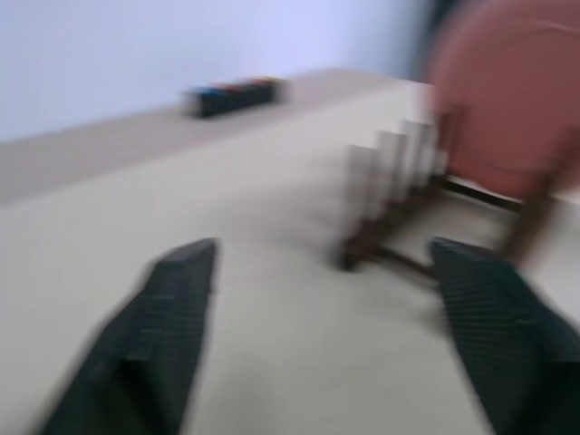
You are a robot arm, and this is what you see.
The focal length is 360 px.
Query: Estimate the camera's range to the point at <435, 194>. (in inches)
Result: 14.1
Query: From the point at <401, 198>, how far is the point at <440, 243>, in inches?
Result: 10.2
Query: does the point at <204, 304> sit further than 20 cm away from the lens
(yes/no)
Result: No.
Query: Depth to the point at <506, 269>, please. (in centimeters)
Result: 7.5
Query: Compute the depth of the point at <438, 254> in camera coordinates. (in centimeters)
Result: 10.1
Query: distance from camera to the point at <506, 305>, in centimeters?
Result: 6.8
